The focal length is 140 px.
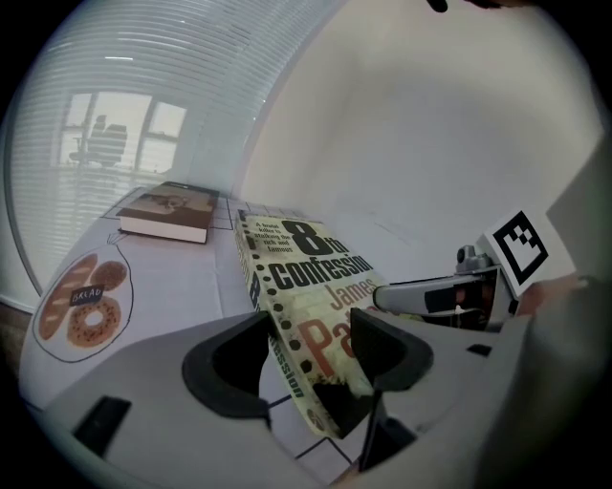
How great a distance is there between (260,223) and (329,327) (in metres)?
0.117

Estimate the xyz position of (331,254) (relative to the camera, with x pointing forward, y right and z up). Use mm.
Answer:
(152, 25, -12)

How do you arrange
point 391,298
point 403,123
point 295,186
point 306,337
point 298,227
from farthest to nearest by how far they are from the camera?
1. point 295,186
2. point 403,123
3. point 298,227
4. point 391,298
5. point 306,337

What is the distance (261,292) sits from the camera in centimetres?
9.7

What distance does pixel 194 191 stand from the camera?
0.299 metres

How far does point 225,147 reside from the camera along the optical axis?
371mm

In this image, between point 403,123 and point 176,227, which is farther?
point 403,123

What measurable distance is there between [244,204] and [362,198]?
38.2 centimetres

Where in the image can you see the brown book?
[167, 213]

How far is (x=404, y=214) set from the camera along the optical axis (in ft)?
1.085

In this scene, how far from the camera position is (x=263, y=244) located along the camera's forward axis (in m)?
0.136

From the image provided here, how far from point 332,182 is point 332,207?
0.098 meters

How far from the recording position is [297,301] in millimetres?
99

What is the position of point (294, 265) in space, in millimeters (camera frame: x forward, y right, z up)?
(143, -14, -22)

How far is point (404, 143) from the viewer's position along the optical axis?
1.046 feet

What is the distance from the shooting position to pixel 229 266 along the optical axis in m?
0.201

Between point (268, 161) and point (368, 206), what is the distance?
363 millimetres

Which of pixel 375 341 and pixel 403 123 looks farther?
pixel 403 123

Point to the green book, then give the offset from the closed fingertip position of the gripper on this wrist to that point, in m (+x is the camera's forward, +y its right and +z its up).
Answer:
(306, 278), offset (0.023, -0.010, 0.020)
